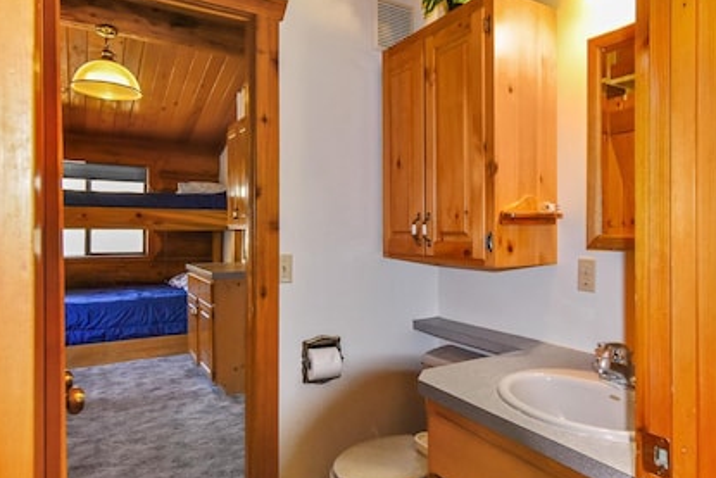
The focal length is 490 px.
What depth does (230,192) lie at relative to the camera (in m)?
3.58

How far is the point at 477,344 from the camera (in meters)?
2.03

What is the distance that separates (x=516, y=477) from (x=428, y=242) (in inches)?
41.2

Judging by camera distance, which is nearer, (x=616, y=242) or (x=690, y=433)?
(x=690, y=433)

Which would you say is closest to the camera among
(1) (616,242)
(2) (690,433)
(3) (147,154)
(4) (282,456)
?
(2) (690,433)

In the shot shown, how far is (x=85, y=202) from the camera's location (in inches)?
200

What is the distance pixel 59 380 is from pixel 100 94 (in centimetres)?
353

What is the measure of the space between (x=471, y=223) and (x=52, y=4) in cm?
144

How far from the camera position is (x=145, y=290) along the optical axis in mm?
5400

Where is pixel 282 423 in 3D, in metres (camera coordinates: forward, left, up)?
(2.05, 0.30, -0.76)

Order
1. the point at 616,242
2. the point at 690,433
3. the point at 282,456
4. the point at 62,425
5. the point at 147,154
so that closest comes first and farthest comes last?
the point at 62,425 → the point at 690,433 → the point at 616,242 → the point at 282,456 → the point at 147,154

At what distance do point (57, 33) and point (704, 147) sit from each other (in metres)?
0.79

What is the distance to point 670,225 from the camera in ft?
2.22

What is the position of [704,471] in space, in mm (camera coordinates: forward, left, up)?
(651, -493, -330)

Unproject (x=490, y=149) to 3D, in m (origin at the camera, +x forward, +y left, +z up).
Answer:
(1.65, -0.46, 0.31)

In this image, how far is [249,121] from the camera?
2.04 meters

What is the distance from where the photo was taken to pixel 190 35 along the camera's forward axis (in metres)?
2.34

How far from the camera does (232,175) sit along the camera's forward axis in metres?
3.54

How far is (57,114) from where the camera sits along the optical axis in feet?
1.66

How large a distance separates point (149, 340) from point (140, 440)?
194cm

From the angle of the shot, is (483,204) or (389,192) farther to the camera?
(389,192)

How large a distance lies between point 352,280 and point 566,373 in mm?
1051
